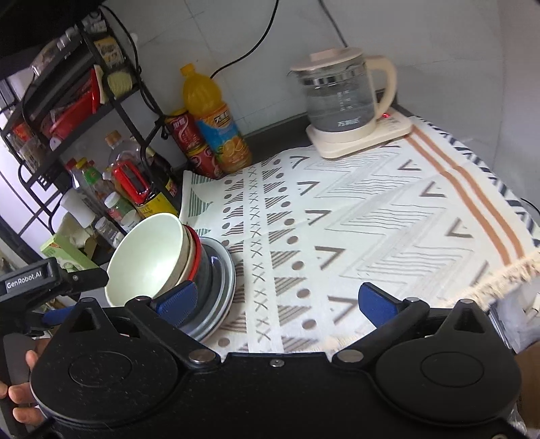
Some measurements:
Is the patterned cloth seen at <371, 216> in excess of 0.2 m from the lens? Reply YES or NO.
YES.
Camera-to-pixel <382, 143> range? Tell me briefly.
Close to 0.468 m.
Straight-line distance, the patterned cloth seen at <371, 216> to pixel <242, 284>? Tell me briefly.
Roughly 0.218 m.
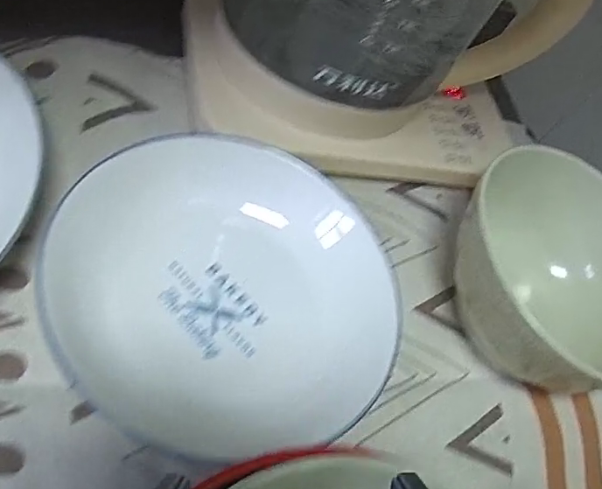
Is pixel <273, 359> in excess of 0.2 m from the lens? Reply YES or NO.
YES.
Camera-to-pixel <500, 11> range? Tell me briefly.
Close to 0.517 m.
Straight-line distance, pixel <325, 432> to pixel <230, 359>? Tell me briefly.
Roughly 0.058 m.
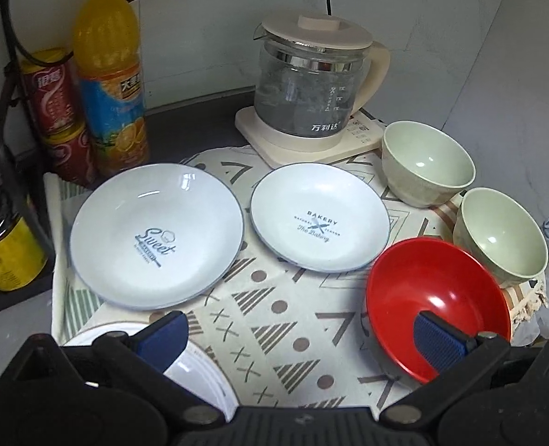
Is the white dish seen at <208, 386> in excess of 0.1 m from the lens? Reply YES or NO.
YES.
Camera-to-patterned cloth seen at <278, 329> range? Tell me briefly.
Close to 0.336 m.
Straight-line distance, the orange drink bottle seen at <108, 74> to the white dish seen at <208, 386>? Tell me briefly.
Roughly 0.333 m.
